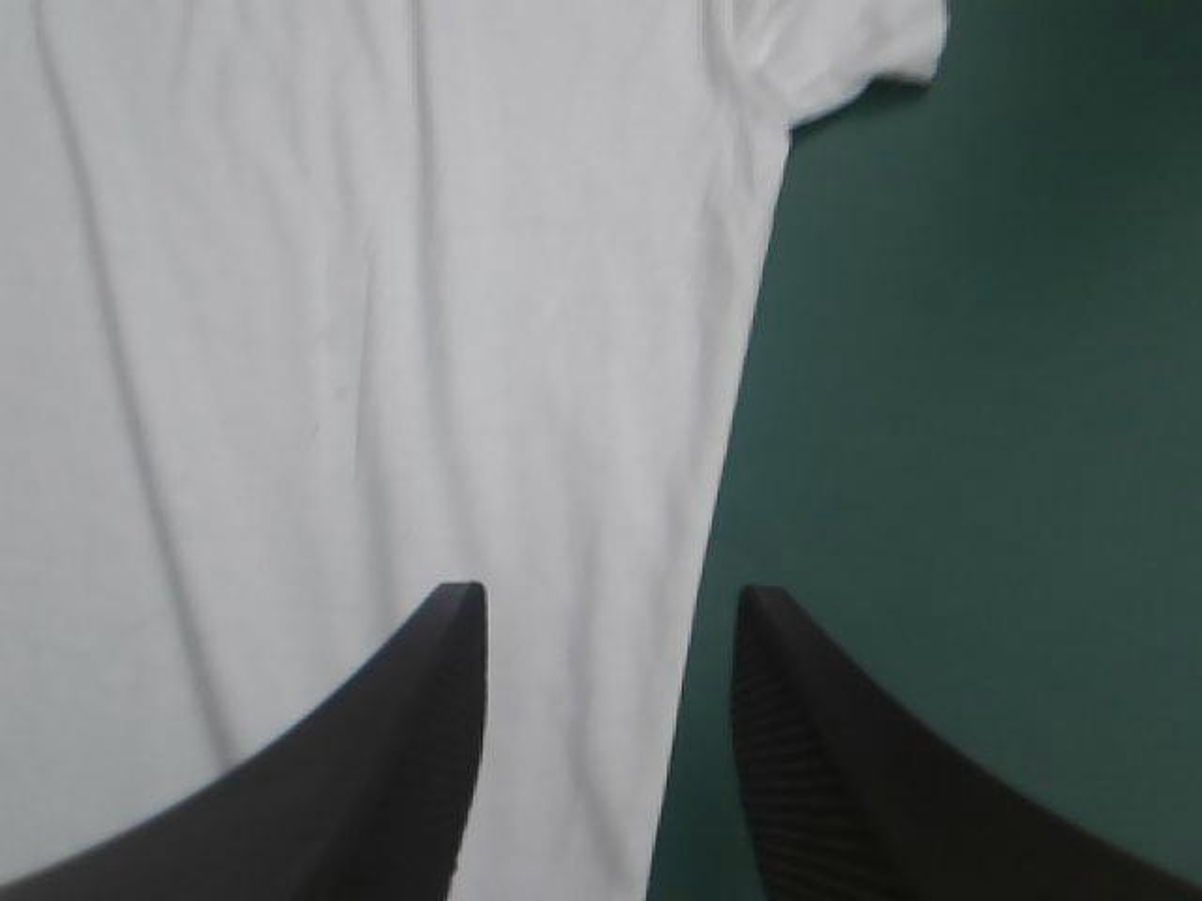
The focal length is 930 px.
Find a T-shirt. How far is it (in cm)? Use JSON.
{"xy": [378, 286], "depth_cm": 35.4}
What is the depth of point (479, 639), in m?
0.114
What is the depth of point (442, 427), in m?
0.334
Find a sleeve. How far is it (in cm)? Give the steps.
Position in the image: (808, 55)
Edge pixels: (735, 62), (936, 62)
Apparent size = 936 − 735 = 201 px
Real size ≈ 7.7 cm
Distance from the camera = focal length × real size / apparent size = 930 × 7.7 / 201 = 35.6 cm
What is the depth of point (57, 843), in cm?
29.6
